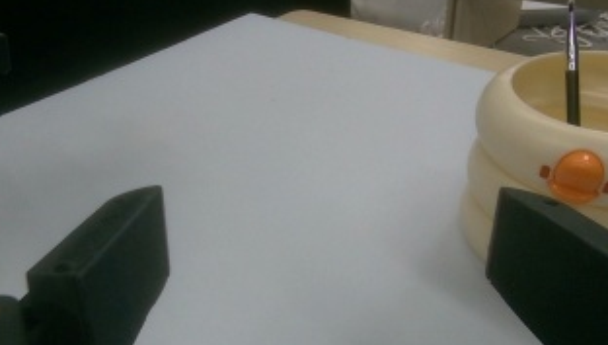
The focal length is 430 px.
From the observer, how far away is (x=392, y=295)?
0.786 feet

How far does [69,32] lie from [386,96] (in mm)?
617

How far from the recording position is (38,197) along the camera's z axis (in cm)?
34.2

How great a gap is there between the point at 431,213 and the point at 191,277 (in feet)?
0.532

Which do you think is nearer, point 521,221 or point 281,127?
point 521,221

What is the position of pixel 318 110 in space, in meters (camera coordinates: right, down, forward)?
(0.014, -0.060, 0.408)

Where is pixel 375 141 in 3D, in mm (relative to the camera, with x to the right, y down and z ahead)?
(59, -26, 359)

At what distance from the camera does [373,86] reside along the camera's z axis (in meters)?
0.433

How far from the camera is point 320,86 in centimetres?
44.5

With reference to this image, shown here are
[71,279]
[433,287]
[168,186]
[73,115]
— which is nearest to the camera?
[71,279]

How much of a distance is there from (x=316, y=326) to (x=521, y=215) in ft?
0.534

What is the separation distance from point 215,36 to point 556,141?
504mm

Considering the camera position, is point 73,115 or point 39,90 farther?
point 39,90

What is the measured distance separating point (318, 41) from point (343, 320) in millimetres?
393

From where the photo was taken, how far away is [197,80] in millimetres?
486

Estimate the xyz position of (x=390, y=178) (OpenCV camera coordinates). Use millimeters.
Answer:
(64, 4, 319)

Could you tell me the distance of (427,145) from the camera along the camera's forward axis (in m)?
0.346

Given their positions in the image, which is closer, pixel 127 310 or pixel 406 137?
pixel 127 310

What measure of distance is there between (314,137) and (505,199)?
0.281 meters

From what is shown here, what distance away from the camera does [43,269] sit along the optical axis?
6.1 cm

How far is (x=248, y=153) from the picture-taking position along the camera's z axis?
0.364 metres

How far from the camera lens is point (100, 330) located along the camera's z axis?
66 mm

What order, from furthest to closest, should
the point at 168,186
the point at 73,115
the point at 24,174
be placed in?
the point at 73,115 > the point at 24,174 > the point at 168,186
